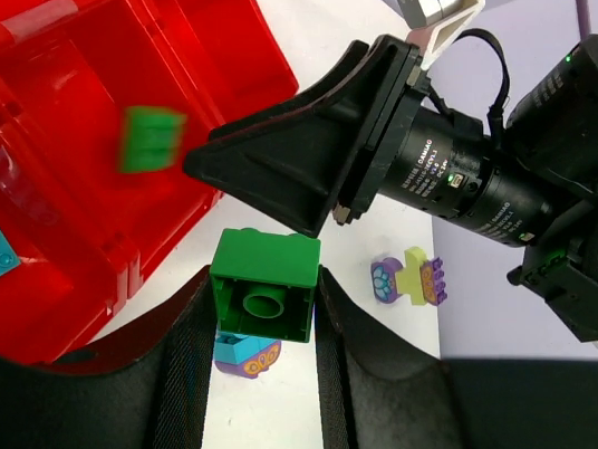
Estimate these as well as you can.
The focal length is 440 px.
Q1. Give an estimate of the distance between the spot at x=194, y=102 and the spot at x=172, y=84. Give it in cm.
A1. 1.9 cm

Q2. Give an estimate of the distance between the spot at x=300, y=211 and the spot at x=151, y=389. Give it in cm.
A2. 15.1 cm

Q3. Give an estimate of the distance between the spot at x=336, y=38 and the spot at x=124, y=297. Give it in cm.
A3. 48.8 cm

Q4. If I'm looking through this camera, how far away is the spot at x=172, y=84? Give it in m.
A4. 0.303 m

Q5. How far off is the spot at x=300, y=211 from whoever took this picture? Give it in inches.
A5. 8.6 in

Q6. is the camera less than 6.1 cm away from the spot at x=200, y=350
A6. Nope

